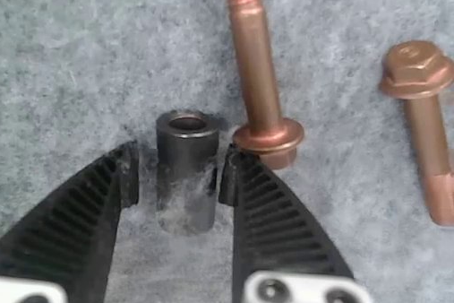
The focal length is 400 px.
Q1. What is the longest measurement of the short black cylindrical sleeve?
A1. About 4 cm.

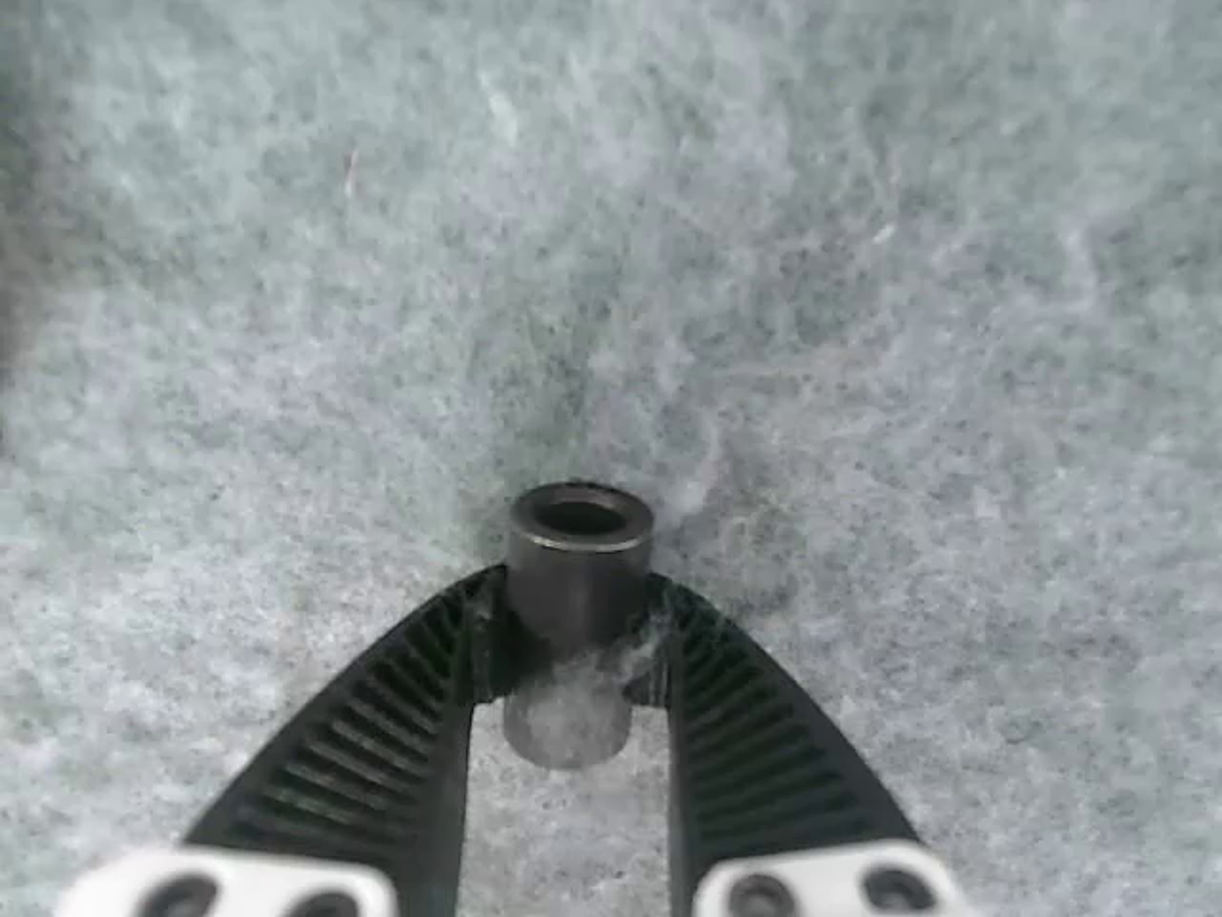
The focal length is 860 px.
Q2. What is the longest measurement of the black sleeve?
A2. About 4 cm.

